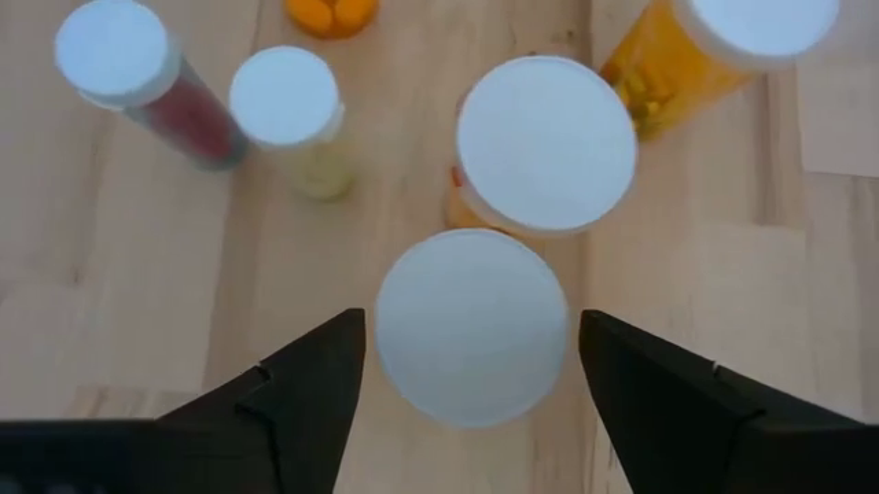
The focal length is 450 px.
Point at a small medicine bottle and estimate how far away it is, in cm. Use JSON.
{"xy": [284, 102], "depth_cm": 11.0}
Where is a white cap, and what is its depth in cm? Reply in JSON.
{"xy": [471, 308], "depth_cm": 10.1}
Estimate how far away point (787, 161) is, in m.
0.187
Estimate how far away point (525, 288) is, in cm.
10.3
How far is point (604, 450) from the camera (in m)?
0.164
